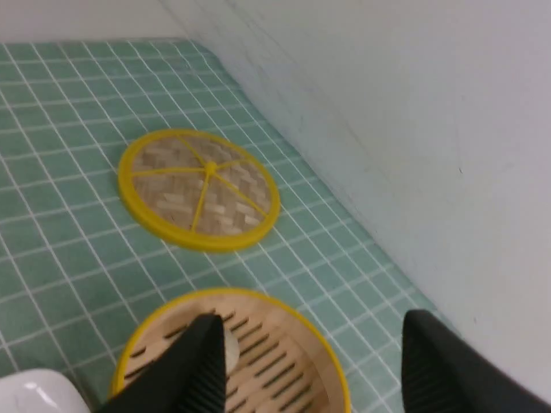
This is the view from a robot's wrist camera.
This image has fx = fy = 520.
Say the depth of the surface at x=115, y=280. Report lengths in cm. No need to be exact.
Somewhere near 60 centimetres.

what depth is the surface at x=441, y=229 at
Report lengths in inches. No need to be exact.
28 inches, roughly.

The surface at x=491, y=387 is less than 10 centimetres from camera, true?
yes

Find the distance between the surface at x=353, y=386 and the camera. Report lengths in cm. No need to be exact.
Its depth is about 61 centimetres.

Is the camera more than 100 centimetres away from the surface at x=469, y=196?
no

